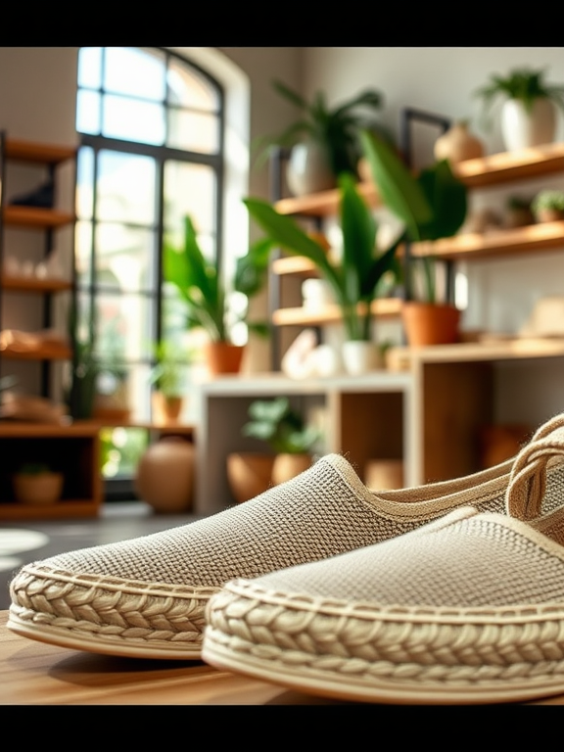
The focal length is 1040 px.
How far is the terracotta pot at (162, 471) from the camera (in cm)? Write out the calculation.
Opposite edges: (167, 438), (167, 513)
Physical size: about 31.0 cm
Size in the image = 513 - 438 = 75 px
Depth = focal length * physical size / size in the image = 1040 * 31.0 / 75 = 429.9 cm
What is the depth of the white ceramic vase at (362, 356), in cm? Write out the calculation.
Opposite edges: (341, 357), (382, 357)
Physical size: about 14.2 cm
Size in the image = 382 - 341 = 41 px
Depth = focal length * physical size / size in the image = 1040 * 14.2 / 41 = 360.2 cm
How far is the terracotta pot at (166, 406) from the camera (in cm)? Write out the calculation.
Opposite edges: (160, 392), (160, 425)
Physical size: about 15.3 cm
Size in the image = 425 - 392 = 33 px
Depth = focal length * physical size / size in the image = 1040 * 15.3 / 33 = 482.2 cm
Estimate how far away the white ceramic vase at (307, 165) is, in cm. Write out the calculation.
Opposite edges: (307, 140), (307, 195)
Physical size: about 24.6 cm
Size in the image = 195 - 140 = 55 px
Depth = focal length * physical size / size in the image = 1040 * 24.6 / 55 = 465.2 cm
